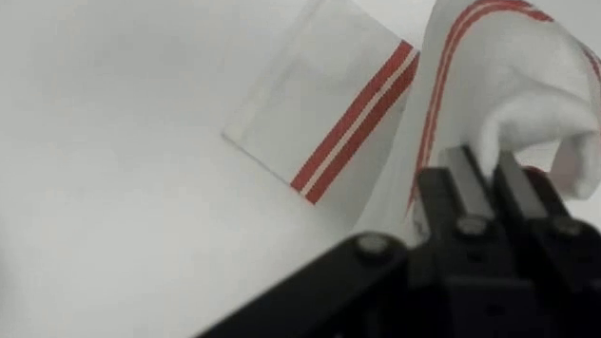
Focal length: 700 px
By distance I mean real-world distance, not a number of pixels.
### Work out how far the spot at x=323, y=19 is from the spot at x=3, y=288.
33.5 cm

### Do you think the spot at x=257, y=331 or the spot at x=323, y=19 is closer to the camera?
The spot at x=257, y=331

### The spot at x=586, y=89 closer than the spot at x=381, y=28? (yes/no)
Yes

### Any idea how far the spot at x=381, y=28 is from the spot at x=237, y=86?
11.9 cm

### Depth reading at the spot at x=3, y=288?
58.6 cm

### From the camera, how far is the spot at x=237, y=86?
53.6 cm

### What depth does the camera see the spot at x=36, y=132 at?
56.1 cm

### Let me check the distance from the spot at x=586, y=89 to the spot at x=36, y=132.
48.1 cm

